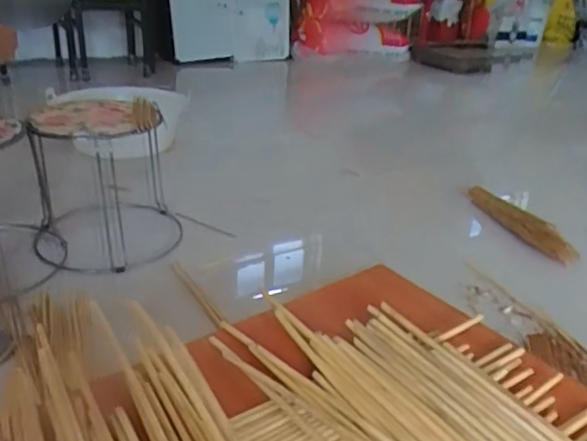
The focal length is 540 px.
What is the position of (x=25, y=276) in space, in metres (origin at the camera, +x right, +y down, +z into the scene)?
(-0.616, 0.128, 1.252)

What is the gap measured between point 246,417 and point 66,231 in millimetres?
881

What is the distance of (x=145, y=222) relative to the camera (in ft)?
4.917

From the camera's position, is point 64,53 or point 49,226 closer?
point 49,226

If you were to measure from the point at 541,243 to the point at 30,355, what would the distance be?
4.039 feet

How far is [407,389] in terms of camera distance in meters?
0.596

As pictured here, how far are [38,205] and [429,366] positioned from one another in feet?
3.371

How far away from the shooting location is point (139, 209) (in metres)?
1.470

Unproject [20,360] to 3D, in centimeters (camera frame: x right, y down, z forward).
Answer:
(-48.1, 24.6, 95.8)

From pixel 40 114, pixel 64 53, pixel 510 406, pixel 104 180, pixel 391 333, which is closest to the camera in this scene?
pixel 510 406

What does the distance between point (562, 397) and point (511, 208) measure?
1.000m

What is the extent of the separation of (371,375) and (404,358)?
5.3 cm

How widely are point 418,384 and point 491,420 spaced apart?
0.267 ft

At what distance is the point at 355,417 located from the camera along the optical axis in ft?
1.826

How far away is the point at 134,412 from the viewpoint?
1.818 feet

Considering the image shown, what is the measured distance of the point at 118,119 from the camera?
1.161 meters

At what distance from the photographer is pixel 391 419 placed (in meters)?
0.557

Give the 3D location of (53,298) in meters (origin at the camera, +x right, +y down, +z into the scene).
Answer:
(-0.469, 0.153, 1.066)

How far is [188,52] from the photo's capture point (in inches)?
109.11

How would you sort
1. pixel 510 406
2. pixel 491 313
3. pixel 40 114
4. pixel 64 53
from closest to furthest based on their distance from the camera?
pixel 510 406 < pixel 40 114 < pixel 491 313 < pixel 64 53

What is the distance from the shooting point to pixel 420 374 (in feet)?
2.023

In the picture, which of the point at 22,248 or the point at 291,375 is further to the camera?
the point at 22,248

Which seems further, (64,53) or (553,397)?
(64,53)
